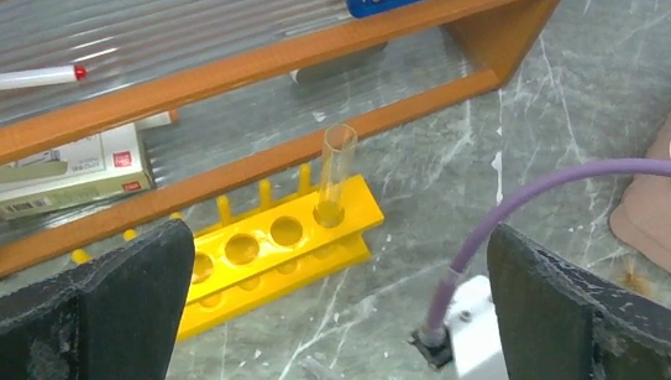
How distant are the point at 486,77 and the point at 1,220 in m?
0.44

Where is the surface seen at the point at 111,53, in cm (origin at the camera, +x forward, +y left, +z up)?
(34.3, 14.2, 8.7)

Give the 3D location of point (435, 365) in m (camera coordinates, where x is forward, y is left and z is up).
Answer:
(0.286, -0.054, -0.094)

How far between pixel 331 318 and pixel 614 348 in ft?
1.22

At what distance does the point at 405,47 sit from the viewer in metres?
0.56

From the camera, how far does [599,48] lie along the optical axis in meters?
0.59

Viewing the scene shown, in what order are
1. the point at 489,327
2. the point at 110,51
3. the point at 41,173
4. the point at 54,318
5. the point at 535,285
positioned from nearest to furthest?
1. the point at 54,318
2. the point at 535,285
3. the point at 489,327
4. the point at 110,51
5. the point at 41,173

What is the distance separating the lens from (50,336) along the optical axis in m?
0.08

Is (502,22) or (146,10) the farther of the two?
(502,22)

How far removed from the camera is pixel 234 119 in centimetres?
50.2

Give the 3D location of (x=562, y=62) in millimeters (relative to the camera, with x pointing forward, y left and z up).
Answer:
(574, -253, 141)

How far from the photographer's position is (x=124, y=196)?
1.453 feet

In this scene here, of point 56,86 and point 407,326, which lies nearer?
point 56,86

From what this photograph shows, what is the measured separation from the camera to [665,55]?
1.946 feet

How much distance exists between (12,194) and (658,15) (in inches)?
27.58

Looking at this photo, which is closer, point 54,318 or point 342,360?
point 54,318

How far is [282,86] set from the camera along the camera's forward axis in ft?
1.72

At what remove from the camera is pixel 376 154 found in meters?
0.50

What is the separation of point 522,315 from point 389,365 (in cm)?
32.8

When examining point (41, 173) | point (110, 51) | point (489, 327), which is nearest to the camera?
point (489, 327)

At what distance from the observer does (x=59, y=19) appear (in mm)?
352

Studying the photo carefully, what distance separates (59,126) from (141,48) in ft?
0.24

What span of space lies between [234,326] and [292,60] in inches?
8.41
